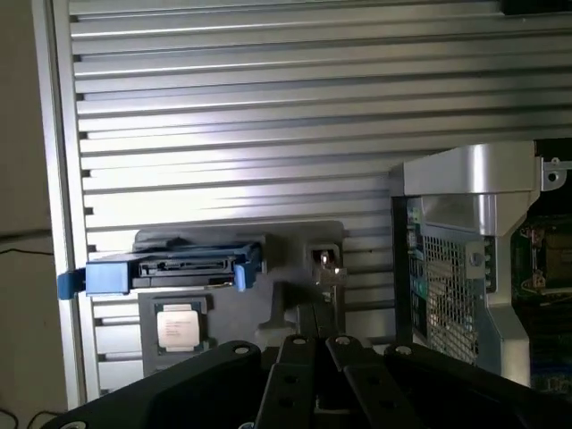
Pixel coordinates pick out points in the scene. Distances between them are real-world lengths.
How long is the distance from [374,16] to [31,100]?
54.27 inches

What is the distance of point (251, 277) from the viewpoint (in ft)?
0.703

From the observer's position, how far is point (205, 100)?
0.365m

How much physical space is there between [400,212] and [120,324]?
317mm

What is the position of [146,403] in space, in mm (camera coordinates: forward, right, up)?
(78, -31, -41)

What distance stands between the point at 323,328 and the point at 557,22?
43.8 centimetres

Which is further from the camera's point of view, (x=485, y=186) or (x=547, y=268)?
(x=547, y=268)

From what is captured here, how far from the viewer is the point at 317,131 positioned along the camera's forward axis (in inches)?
14.46

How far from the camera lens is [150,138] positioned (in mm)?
366

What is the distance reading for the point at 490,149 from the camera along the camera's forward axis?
20.4cm

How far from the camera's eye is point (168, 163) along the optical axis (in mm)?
367

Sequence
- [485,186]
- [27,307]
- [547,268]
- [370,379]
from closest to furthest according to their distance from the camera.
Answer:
[370,379] < [485,186] < [547,268] < [27,307]

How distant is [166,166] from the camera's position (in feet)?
1.205

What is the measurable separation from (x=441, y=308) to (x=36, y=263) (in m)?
1.415

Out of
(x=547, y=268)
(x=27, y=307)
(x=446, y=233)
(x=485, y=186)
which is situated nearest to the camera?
(x=485, y=186)

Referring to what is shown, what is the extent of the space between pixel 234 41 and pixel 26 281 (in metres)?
1.331

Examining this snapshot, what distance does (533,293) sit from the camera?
1.189 feet

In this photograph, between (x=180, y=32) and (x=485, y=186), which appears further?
(x=180, y=32)

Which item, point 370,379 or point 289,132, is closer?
point 370,379

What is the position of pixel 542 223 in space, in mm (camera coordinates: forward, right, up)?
(359, 266, -6)

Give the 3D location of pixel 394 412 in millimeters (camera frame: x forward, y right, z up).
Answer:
(71, 22, -40)

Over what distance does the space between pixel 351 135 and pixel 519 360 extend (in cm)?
24.5

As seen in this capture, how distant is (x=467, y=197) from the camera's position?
0.233 metres
